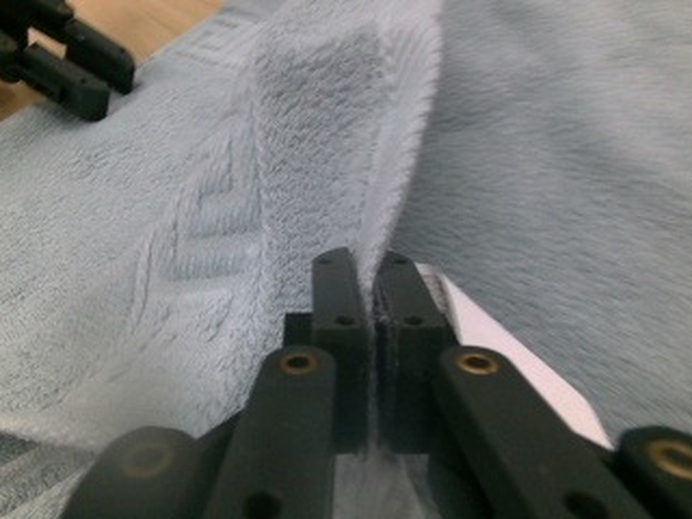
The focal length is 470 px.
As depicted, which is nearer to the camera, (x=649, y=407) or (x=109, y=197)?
(x=649, y=407)

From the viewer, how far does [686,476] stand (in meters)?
0.053

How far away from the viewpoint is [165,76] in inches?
9.78

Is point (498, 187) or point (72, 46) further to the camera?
point (72, 46)

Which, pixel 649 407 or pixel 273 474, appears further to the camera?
pixel 649 407

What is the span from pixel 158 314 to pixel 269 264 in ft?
0.161

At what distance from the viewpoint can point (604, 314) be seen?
0.389 ft

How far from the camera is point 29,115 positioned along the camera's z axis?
0.255 m

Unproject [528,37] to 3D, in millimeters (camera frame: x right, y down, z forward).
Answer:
(78, -95, 206)

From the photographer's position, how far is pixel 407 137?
0.455ft

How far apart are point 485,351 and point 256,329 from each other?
3.32 inches

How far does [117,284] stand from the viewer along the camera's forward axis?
0.173 meters

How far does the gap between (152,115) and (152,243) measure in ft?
0.288

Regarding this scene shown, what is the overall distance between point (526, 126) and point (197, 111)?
14.6 centimetres

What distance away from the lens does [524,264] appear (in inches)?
5.49

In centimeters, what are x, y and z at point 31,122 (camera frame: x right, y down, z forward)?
(-17.7, -7.8, 25.3)

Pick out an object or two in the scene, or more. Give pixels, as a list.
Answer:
- white label (496, 334)

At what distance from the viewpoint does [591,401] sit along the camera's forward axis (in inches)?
4.13
